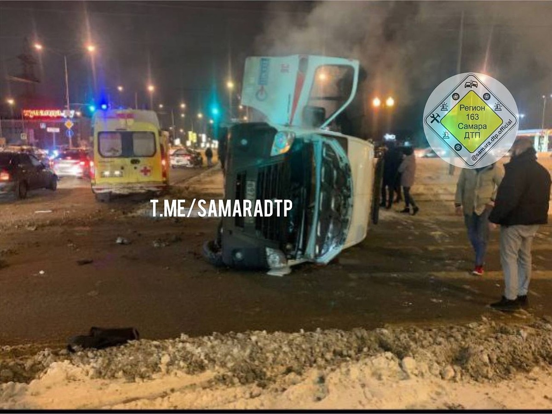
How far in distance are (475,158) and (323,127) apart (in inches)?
160

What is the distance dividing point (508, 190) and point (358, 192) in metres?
2.09

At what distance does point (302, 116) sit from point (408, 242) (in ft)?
8.76

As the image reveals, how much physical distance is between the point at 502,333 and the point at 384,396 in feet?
4.79

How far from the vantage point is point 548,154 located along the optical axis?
27.1 m

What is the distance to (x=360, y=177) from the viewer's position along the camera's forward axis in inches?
245

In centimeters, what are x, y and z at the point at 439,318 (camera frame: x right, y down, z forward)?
(152, 103, 432)

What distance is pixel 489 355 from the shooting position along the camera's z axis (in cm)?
332

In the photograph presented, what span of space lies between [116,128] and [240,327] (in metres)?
9.80

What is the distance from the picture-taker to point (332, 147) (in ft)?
18.0

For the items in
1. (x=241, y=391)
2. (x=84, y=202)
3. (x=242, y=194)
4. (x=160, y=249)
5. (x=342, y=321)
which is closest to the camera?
(x=241, y=391)

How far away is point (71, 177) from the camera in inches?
845

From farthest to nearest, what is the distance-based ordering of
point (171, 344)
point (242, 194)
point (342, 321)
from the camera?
point (242, 194) > point (342, 321) > point (171, 344)

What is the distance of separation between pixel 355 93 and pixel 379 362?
6.24m

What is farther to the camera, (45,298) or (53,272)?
(53,272)

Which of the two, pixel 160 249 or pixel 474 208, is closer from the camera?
pixel 474 208

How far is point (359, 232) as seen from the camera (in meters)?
6.73

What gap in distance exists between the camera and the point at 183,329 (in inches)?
160

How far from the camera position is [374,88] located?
1397 centimetres

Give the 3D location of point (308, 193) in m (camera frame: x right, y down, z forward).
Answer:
(0.37, -0.15, 5.29)

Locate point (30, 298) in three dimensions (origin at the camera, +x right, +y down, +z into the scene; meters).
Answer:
(-2.56, 0.96, 4.87)

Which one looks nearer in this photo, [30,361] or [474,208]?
[30,361]

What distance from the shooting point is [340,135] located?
18.9 feet
